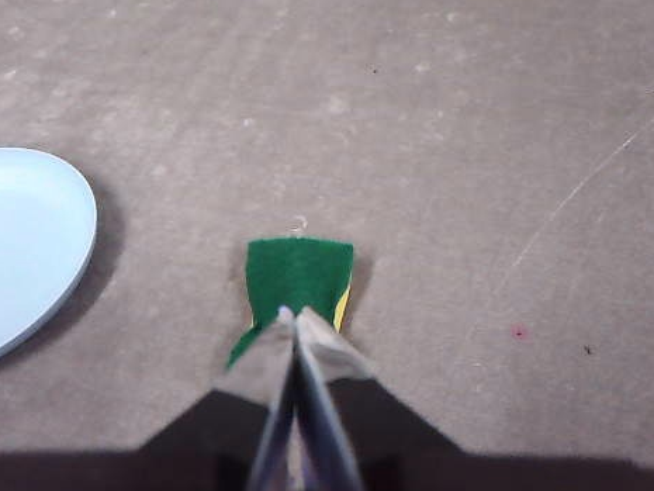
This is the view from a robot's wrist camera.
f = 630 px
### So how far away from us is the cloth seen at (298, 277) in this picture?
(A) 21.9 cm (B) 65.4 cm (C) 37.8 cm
C

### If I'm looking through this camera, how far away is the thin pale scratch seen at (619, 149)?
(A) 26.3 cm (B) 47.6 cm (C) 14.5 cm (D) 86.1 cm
B

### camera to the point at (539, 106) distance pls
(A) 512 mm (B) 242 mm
A

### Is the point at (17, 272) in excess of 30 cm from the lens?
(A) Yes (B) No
A

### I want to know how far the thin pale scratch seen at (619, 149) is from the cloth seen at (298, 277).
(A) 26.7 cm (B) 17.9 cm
A

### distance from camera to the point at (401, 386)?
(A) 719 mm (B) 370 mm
B

